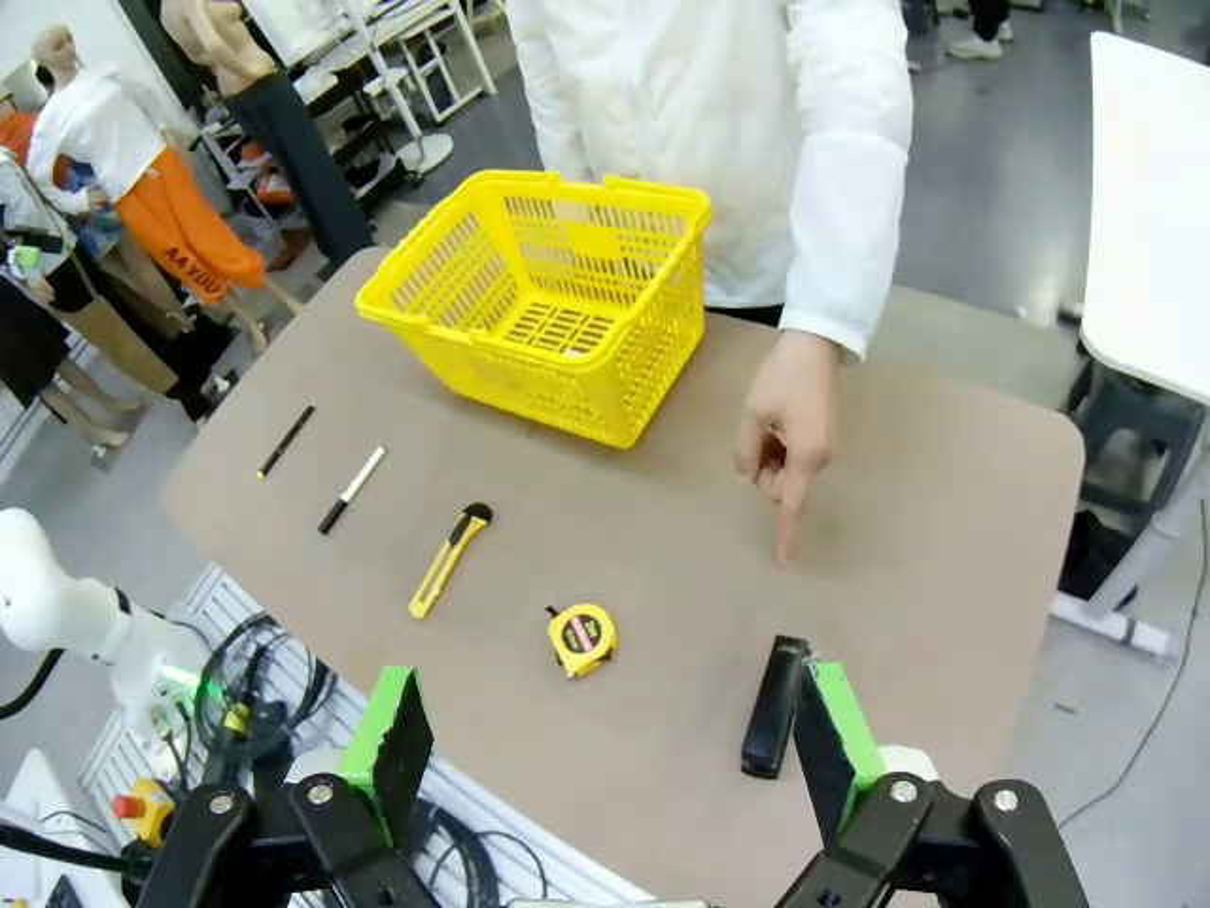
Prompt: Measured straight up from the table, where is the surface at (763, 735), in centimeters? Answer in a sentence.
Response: It's 2.6 centimeters up.

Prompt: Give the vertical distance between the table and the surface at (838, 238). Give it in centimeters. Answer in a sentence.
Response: Its height is 23.8 centimeters.

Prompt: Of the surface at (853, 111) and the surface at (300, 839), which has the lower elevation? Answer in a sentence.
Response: It's the surface at (853, 111).

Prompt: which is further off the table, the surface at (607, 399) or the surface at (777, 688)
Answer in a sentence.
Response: It's the surface at (607, 399).

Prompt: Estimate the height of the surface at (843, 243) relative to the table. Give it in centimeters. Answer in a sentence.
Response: It's 23.5 centimeters up.

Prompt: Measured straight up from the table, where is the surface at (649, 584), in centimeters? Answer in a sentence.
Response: Its height is 0.0 centimeters.

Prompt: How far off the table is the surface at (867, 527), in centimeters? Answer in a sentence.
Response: Its height is 0.0 centimeters.

